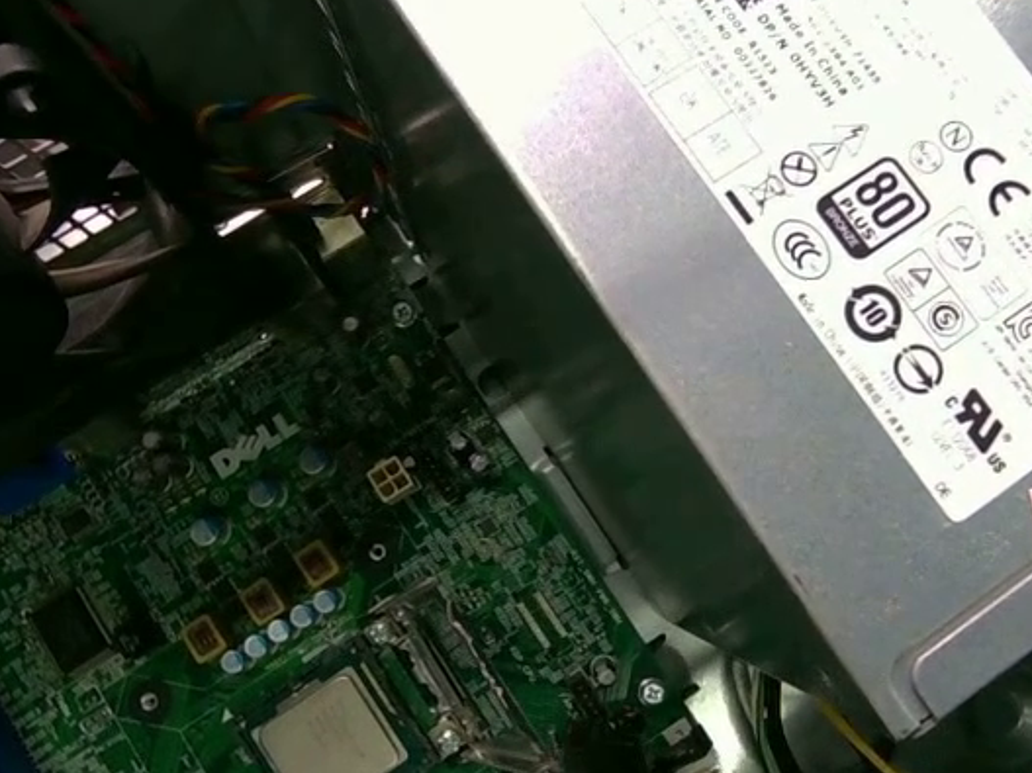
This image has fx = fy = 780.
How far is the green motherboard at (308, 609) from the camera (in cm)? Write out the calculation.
True span ≈ 15.9 cm
Edge pixels: (38, 768), (533, 478)
Span in the image = √((533 - 38)² + (768 - 478)²) = 574 px
Depth = focal length × true span / span in the image = 780 × 15.9 / 574 = 21.6 cm
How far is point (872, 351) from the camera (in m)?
0.090
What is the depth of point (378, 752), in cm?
21.1
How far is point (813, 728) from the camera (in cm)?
23.2
